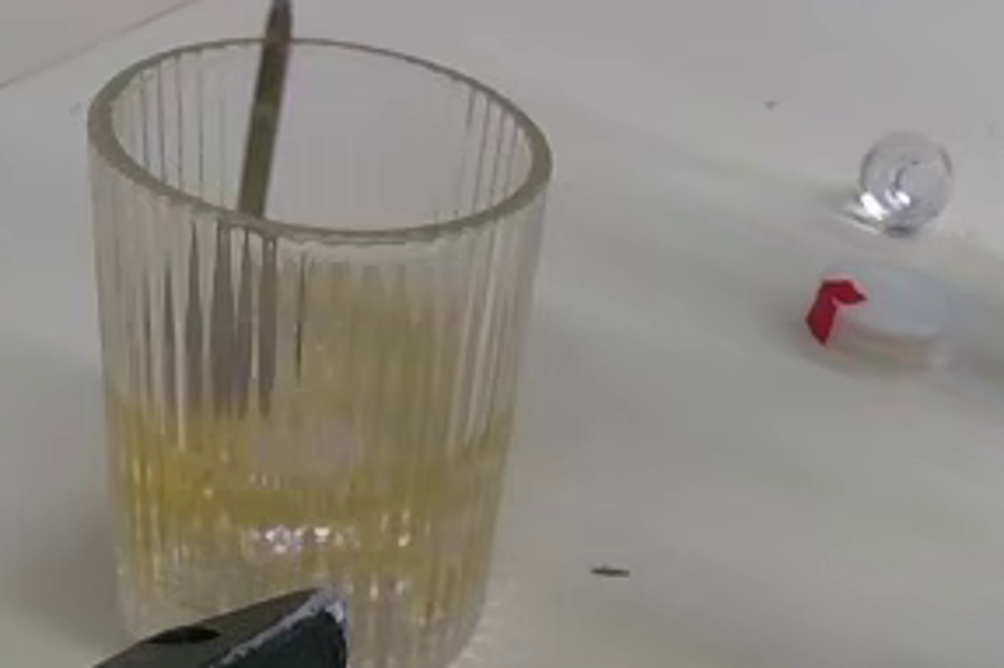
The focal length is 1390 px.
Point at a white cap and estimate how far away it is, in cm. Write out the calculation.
Location: (876, 313)
Endpoints: (813, 299), (947, 326)
Span in pixels = sqrt((947 - 813)^2 + (326 - 299)^2) = 137 px
Real span ≈ 3.9 cm
Distance from the camera = focal length * real span / span in pixels = 1390 * 3.9 / 137 = 39.6 cm
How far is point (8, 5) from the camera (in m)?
0.446
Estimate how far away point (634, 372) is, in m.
0.347
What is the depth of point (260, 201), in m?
0.237
